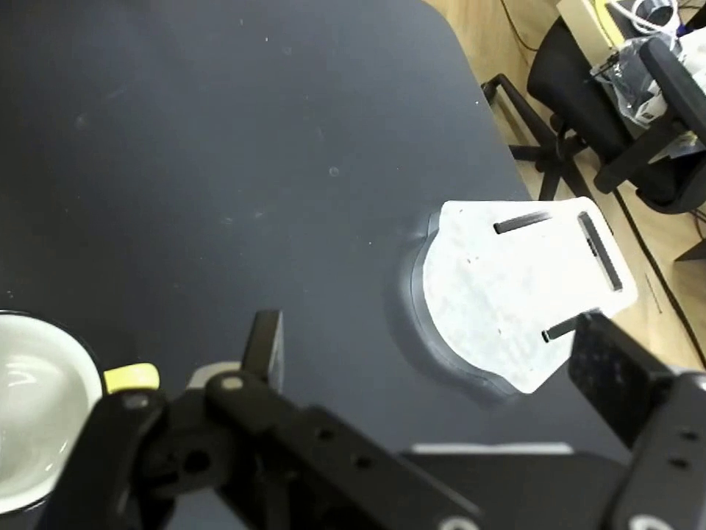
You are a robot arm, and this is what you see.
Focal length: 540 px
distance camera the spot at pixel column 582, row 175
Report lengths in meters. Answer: ~1.742 meters
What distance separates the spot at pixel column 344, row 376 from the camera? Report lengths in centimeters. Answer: ~42.8 centimeters
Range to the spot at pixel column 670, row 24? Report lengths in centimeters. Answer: ~129.6 centimeters
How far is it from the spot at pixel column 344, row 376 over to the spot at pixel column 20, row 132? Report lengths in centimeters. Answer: ~29.6 centimeters
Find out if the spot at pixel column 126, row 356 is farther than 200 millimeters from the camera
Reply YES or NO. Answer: YES
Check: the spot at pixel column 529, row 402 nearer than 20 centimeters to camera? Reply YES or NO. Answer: NO
